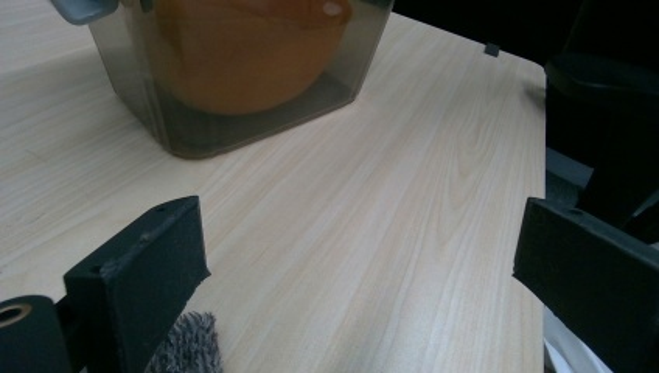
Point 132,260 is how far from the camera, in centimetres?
6.0 centimetres
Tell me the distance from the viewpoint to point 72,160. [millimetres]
221 millimetres
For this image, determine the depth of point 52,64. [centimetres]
29.4 centimetres
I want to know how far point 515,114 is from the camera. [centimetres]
37.6 centimetres
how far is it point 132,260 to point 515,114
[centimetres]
41.0 centimetres
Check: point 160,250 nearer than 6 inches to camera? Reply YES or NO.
YES
